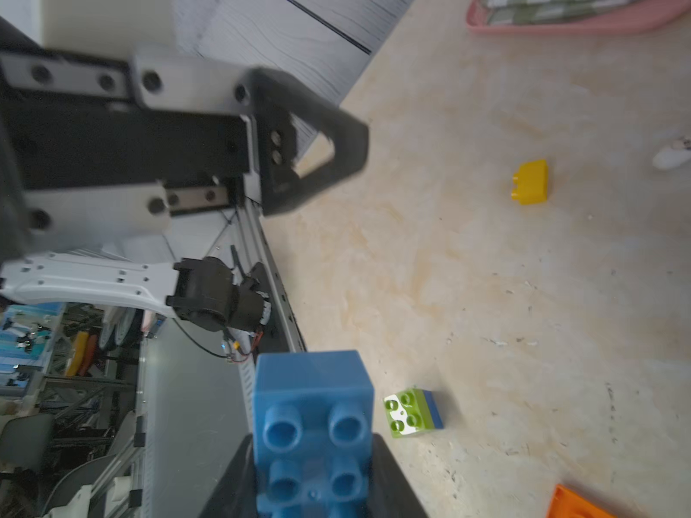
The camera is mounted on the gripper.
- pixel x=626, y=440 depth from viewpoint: 0.198 metres
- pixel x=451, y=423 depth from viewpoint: 0.259 metres
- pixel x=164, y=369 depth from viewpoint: 0.659 metres
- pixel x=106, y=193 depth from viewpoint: 0.099 metres
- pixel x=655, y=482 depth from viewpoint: 0.186 metres
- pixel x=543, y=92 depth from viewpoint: 0.316 metres
